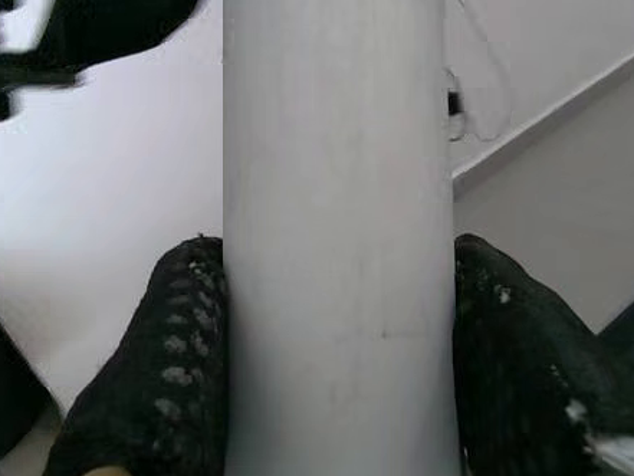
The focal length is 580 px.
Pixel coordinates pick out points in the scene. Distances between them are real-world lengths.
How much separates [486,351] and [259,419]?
3.1 cm

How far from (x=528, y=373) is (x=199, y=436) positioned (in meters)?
0.037

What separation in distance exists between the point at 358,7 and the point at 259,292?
0.129ft

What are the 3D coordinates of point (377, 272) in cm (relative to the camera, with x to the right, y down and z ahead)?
(0.8, 0.4, 7.5)

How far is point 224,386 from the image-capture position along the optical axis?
76 millimetres

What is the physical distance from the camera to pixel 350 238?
75 mm

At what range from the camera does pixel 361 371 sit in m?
0.076

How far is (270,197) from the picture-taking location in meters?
0.077

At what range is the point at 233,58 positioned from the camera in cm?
8.1

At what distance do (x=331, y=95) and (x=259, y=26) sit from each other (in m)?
0.015

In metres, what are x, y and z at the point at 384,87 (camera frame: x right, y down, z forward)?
(0.009, -0.020, 0.075)

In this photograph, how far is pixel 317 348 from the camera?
0.249 ft

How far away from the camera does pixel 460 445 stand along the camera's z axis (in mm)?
80

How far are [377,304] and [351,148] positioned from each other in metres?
0.020

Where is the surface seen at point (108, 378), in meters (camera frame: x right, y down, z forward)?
(-0.023, 0.015, 0.062)

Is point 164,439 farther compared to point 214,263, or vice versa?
point 214,263

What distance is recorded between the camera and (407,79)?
76mm

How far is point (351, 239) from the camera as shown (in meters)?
0.075

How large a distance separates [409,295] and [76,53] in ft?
0.504
